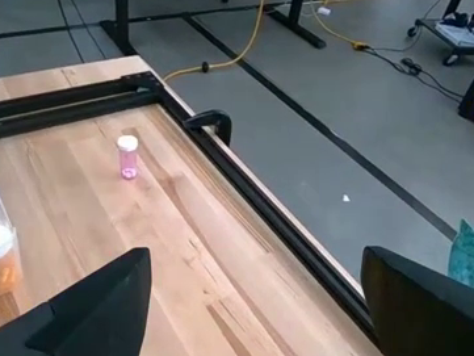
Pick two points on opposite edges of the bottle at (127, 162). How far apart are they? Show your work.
Physical span ≈ 6.6 cm
Edge pixels: (127, 135), (127, 179)
Span in the image = 179 − 135 = 44 px
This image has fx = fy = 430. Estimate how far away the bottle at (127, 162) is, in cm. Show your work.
Distance = focal length × physical span ÷ span in the image = 430 × 6.6 ÷ 44 = 64.5 cm
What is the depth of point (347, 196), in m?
2.008
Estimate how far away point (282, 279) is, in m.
0.527
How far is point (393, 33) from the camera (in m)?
3.669
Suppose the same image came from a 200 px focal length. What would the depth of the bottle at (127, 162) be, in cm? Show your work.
Distance = focal length × physical span ÷ span in the image = 200 × 6.6 ÷ 44 = 30.0 cm
